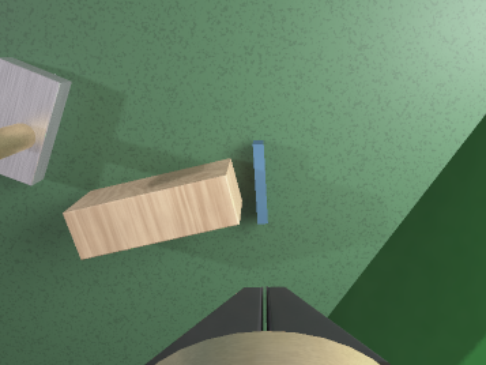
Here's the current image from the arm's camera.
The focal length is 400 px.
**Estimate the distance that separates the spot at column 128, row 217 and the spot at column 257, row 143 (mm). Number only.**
105

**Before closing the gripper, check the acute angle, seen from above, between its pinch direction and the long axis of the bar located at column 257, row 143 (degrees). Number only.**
88

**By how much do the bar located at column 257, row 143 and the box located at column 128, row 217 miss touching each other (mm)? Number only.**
12

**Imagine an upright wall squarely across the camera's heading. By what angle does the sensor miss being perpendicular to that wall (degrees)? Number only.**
17

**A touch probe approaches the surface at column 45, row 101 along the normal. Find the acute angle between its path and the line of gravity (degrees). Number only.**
1

